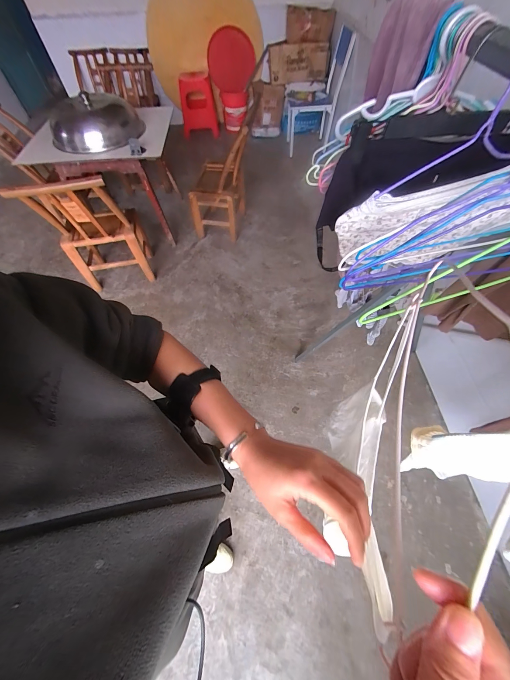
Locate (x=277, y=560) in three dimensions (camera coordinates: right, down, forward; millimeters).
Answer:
(87, 857, 1014)

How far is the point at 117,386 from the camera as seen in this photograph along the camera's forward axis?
0.777 ft

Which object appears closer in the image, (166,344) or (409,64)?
(166,344)

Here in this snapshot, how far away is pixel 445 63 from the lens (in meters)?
0.443

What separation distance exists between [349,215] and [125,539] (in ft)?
1.640

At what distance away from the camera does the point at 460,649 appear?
0.119 m

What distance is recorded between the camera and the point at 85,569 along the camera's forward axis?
0.172 m

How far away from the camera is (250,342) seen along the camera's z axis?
58.01 inches

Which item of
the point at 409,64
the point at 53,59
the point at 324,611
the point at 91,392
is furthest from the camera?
the point at 53,59

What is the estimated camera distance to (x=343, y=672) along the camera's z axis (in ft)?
2.791

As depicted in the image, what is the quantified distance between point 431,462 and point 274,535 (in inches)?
26.35

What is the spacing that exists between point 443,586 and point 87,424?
0.262m

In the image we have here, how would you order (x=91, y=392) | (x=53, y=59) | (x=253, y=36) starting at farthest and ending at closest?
(x=53, y=59) > (x=253, y=36) > (x=91, y=392)

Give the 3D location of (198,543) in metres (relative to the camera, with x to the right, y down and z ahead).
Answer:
(-0.048, 0.171, 0.220)

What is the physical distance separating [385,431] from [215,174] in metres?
1.723

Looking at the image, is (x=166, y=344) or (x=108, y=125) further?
(x=108, y=125)

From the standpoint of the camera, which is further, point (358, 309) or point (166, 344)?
point (358, 309)

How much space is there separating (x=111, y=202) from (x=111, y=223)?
0.462ft

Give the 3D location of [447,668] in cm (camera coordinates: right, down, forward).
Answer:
(8.6, 14.6, 11.6)

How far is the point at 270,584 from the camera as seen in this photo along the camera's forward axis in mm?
975

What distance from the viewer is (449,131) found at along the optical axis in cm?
43.6

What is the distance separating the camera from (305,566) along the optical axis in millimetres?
1001

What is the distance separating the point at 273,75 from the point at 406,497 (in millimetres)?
2639
